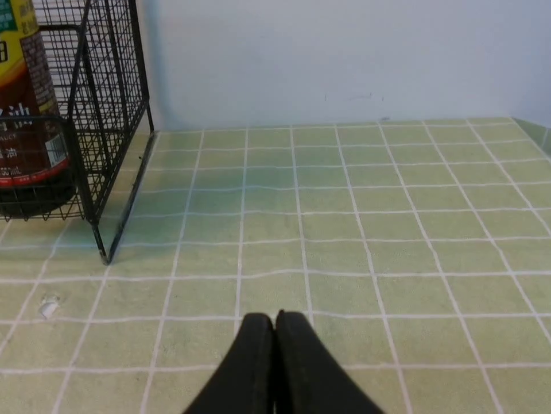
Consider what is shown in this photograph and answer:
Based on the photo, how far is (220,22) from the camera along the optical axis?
0.529 m

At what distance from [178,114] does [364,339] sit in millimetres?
358

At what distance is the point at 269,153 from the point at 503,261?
0.807 feet

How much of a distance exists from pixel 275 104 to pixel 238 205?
0.173 metres

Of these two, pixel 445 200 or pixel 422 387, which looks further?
pixel 445 200

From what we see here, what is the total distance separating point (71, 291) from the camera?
1.202ft

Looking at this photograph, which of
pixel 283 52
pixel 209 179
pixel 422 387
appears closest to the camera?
pixel 422 387

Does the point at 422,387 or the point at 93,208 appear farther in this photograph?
the point at 93,208

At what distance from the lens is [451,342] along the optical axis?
327 millimetres

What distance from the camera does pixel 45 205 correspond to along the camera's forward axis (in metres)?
0.381

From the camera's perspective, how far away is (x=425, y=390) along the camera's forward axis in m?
0.298

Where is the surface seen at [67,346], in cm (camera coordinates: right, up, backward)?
(-13.2, -8.8, -32.5)

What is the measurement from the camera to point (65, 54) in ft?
1.738

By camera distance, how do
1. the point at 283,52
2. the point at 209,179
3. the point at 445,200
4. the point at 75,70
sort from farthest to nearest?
the point at 283,52 → the point at 209,179 → the point at 445,200 → the point at 75,70

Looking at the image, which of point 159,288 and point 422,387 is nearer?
point 422,387

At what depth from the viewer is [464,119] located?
1.965 feet

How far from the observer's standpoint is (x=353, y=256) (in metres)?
0.396

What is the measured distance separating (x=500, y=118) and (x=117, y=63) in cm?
41.9

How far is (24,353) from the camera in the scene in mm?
321

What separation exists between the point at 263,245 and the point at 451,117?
0.315m

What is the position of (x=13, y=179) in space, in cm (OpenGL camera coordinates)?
(-18.4, 2.0, -36.2)

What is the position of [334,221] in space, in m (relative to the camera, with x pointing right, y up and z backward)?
(0.049, -0.012, -0.435)

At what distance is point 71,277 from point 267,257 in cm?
14.6
